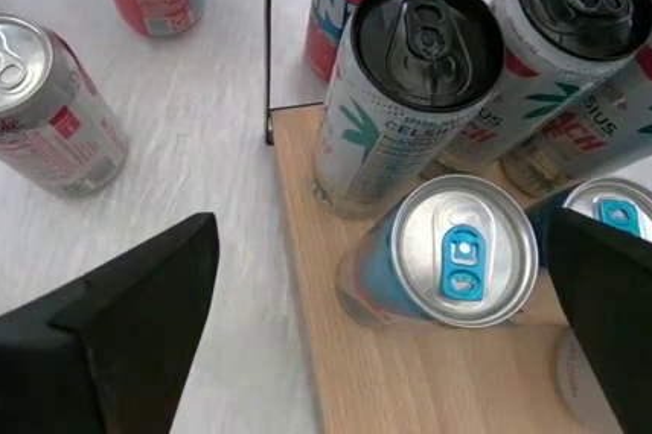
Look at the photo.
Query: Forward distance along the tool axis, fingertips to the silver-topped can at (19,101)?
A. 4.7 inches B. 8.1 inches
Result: A.
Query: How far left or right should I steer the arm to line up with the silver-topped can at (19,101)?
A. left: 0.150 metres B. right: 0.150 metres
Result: A.
